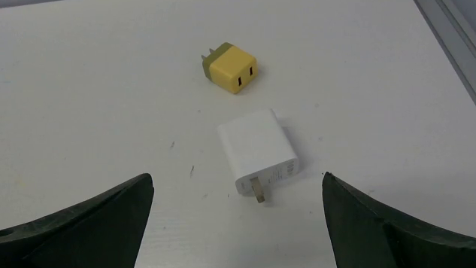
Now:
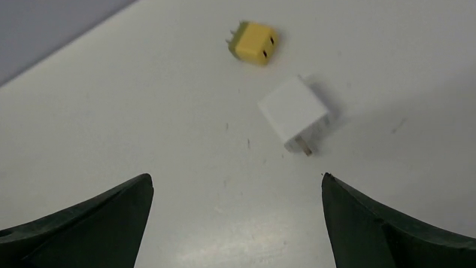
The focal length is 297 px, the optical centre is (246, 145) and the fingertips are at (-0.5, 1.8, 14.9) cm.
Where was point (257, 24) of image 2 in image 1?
[240, 49]
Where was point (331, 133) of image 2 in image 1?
[290, 185]
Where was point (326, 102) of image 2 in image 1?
[295, 148]
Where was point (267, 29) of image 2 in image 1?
[249, 57]
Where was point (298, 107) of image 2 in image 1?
[264, 143]
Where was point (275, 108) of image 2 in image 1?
[237, 136]
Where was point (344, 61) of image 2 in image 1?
[320, 113]
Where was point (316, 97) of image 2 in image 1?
[286, 138]
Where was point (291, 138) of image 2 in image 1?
[246, 176]
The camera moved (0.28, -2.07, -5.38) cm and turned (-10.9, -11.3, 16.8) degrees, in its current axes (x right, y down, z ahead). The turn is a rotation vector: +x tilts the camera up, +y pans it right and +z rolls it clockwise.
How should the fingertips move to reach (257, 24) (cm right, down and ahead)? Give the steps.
In image 1: (240, 49)
Lens distortion: small
With the camera's turn undone = (240, 49) rotated by (10.9, 11.3, -16.8) degrees = (261, -21)
Parallax in y = -21 - 24 = -45 px
Pixels from centre = -21 - 145 = -166 px
Depth = (focal length · move down - pixels from centre · move ahead) / parallax = (297 · (-2.07) - (-166) · (-5.38)) / (-45) = (-614.79 - 893.08) / (-45) = -1507.87 / (-45) = 33.5 cm
Right of the camera = (x - centre x) · depth / focal length = (257 - 246) · 33.5 / 297 = 1.2 cm
Down from the camera = (y - centre y) · depth / focal length = (24 - 145) · 33.5 / 297 = -13.6 cm
From the fingertips = (right, down, depth) - fingertips = (1.2, -13.6, 33.5) - (-0.5, 1.8, 14.9) = (1.7, -15.4, 18.6) cm
If I closed now, would that point be between the fingertips? no
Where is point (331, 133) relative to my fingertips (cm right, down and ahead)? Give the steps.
In image 1: (290, 185)
Lens distortion: small
With the camera's turn undone = (290, 185) rotated by (10.9, 11.3, -16.8) degrees = (353, 105)
Parallax in y = 105 - 133 = -28 px
Pixels from centre = 105 - 145 = -40 px
Depth = (focal length · move down - pixels from centre · move ahead) / parallax = (297 · (-2.07) - (-40) · (-5.38)) / (-28) = (-614.79 - 215.2) / (-28) = -829.99 / (-28) = 29.6 cm
Right of the camera = (x - centre x) · depth / focal length = (331 - 246) · 29.6 / 297 = 8.5 cm
Down from the camera = (y - centre y) · depth / focal length = (133 - 145) · 29.6 / 297 = -1.2 cm
From the fingertips = (right, down, depth) - fingertips = (8.5, -1.2, 29.6) - (-0.5, 1.8, 14.9) = (9.0, -3.0, 14.7) cm
If I closed now, would that point be between the fingertips? no
